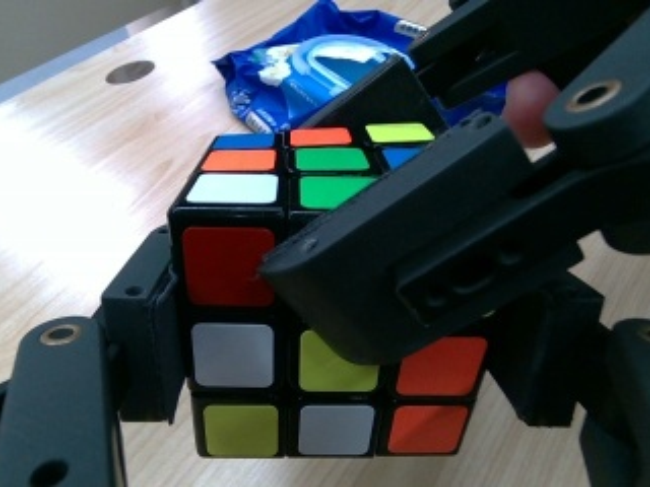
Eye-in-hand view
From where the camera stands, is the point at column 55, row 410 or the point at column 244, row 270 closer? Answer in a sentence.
Pretty sure it's the point at column 55, row 410.

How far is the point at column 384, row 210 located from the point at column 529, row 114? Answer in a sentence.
It comes to 71 mm.

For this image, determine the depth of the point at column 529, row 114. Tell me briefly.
Approximately 115 mm.

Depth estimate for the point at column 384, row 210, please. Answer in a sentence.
I'd say 65 mm.

